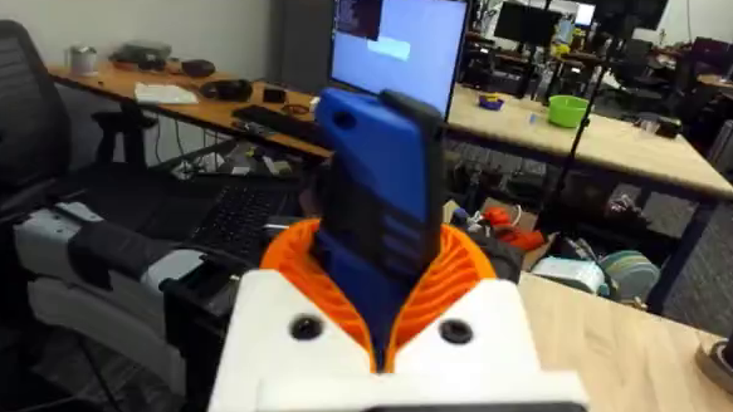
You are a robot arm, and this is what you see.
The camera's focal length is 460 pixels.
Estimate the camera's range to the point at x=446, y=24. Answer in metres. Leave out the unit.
1.35
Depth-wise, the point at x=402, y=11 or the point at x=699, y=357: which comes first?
point at x=699, y=357
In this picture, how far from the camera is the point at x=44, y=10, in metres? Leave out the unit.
1.83
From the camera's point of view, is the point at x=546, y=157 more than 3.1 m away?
no
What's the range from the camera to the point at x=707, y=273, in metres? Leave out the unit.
2.87
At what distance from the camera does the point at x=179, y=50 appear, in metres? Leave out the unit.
2.60
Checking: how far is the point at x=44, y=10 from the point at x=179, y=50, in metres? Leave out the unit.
0.80
